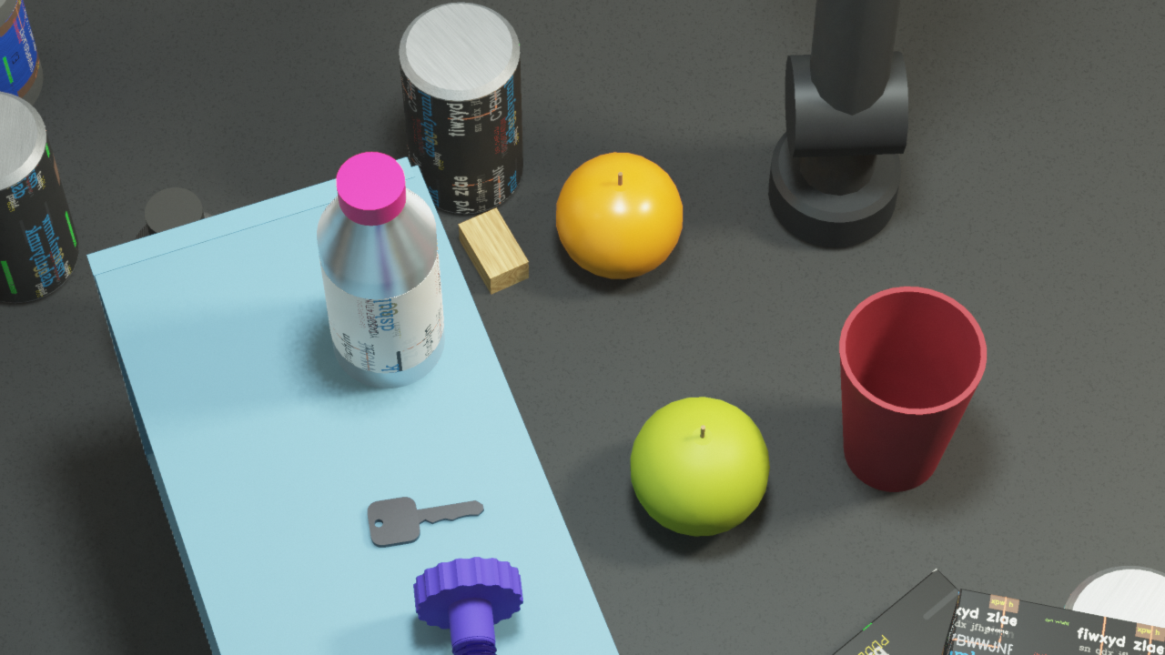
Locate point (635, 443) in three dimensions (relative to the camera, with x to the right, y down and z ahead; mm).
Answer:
(28, 62, 1468)

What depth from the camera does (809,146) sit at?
1503 millimetres

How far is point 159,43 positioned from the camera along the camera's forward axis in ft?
5.426

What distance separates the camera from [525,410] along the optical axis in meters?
1.529

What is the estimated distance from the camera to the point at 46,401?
1531mm

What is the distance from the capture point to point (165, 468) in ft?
4.216

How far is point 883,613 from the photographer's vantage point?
56.17 inches

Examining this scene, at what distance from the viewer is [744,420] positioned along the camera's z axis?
146.0 cm

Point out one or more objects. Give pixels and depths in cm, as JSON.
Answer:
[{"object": "cup", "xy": [906, 371], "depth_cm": 149.7}, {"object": "can", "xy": [463, 105], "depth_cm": 149.5}]

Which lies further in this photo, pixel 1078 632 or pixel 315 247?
pixel 315 247

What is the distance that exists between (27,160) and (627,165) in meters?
0.327

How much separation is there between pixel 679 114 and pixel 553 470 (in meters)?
0.247

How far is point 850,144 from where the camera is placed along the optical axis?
4.932ft

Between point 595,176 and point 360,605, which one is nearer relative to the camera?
point 360,605

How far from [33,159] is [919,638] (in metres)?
0.530

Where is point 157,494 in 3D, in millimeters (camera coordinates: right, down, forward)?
(-231, 91, 1502)

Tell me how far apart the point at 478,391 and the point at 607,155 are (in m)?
0.280
